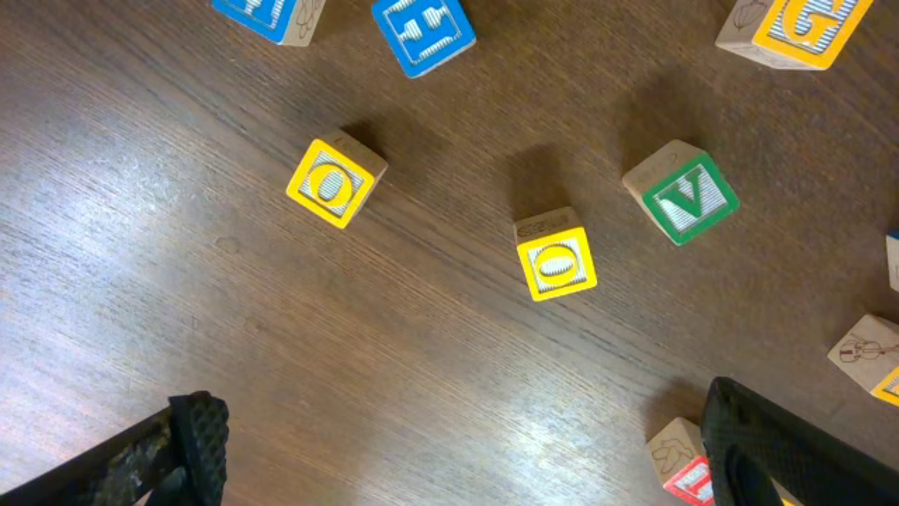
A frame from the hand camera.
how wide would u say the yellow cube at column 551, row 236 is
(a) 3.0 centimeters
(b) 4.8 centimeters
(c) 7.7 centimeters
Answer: (a) 3.0 centimeters
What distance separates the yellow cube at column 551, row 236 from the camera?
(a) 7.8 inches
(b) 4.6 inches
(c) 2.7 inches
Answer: (a) 7.8 inches
